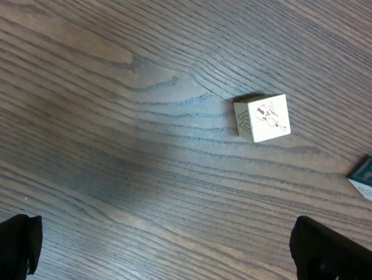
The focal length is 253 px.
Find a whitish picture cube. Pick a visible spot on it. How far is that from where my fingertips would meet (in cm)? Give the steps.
Where the fingertips would meet: at (154, 229), depth ≈ 9.5 cm
Whitish picture cube: at (263, 117), depth ≈ 18.8 cm
Ahead = object depth − fingertip depth = 18.8 − 9.5 = 9.3 cm
Right of the fingertips ≈ 8.0 cm
Down from the fingertips ≈ -5.1 cm
Straight-line distance = √(ahead² + right² + down²) = √(9.3² + 8.0² + (-5.1)²) = 13.3 cm
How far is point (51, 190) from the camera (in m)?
0.212
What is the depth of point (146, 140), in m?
0.213
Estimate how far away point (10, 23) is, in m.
0.190
